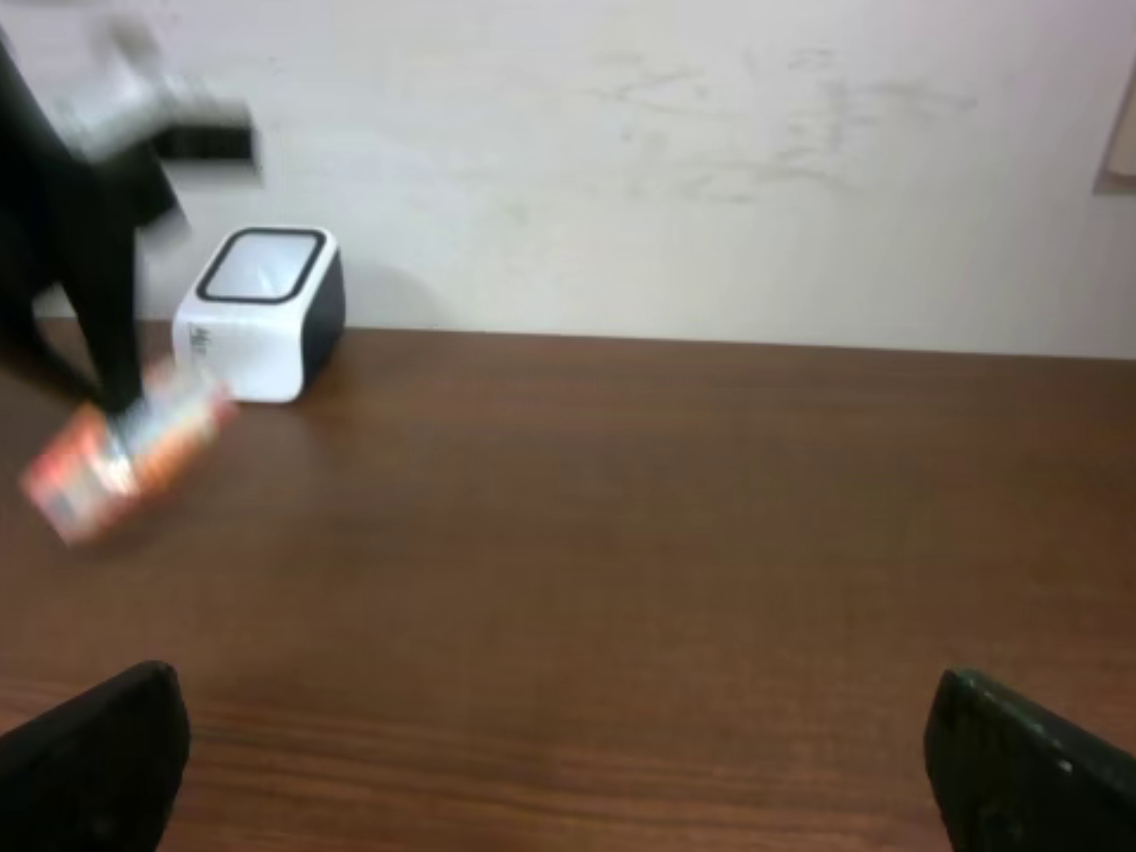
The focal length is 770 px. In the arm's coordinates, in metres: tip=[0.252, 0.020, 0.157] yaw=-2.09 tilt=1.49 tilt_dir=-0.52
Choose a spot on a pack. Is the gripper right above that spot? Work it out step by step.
Pack: pixel (124, 457)
Going straight down, the gripper lands: below the picture
Offset right in the picture ≈ -0.163 m
Offset up in the picture ≈ 0.179 m
Picture right, in the arm's axes = (cos(yaw), sin(yaw)) = (cos(-2.09), sin(-2.09)) = (-0.496, -0.868)
Picture up, in the arm's axes = (-sin(yaw), cos(yaw)) = (0.868, -0.496)
Move = offset right × picture right + offset up × picture up = -0.163 × (-0.496, -0.868) + 0.179 × (0.868, -0.496) = (0.236, 0.053) m
Goal = tip + move = (0.252, 0.020) + (0.236, 0.053) = (0.488, 0.073) m
Length of the move = √(0.236² + 0.053²) = 0.242 m
Lined up (within 0.02 m)? 0.242 ≥ 0.02, so no
